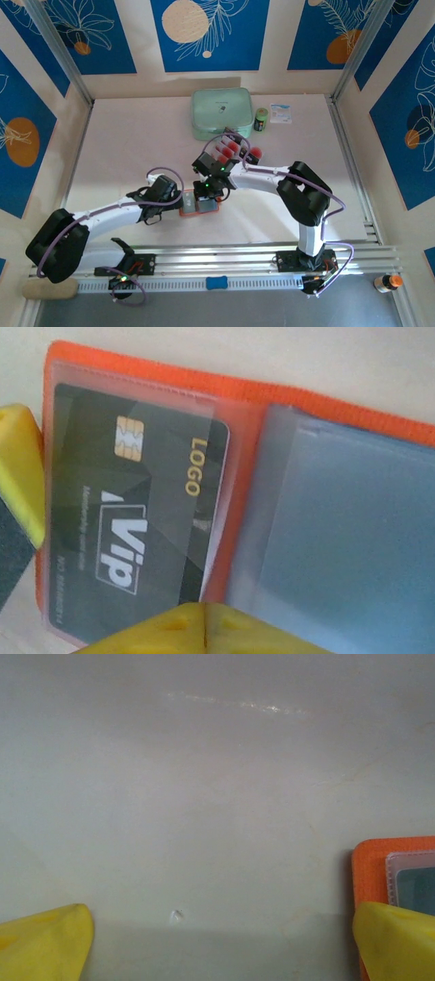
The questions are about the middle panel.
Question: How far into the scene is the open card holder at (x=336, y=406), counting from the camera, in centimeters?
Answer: 9.7 cm, roughly.

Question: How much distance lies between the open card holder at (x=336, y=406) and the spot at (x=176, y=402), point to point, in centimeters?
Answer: Somewhere around 4.0 cm.

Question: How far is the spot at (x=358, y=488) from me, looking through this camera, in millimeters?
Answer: I'd estimate 99 mm.

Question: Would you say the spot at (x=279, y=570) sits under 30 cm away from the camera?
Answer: yes

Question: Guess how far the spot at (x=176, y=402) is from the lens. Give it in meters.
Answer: About 0.106 m from the camera.

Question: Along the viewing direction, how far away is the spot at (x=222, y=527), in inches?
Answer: Maybe 4.5 in.

